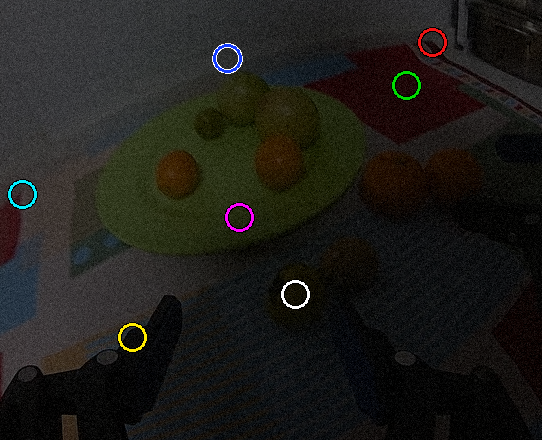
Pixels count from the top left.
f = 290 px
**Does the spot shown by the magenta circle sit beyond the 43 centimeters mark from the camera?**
nope

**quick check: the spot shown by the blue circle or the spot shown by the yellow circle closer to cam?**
the spot shown by the yellow circle

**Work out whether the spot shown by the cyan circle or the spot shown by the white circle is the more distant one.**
the spot shown by the cyan circle

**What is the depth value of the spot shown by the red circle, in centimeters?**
about 37.2 centimeters

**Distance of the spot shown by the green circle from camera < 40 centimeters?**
yep

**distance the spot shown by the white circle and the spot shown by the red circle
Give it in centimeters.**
about 49.3 centimeters

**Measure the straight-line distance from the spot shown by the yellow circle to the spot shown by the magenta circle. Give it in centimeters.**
about 10.5 centimeters

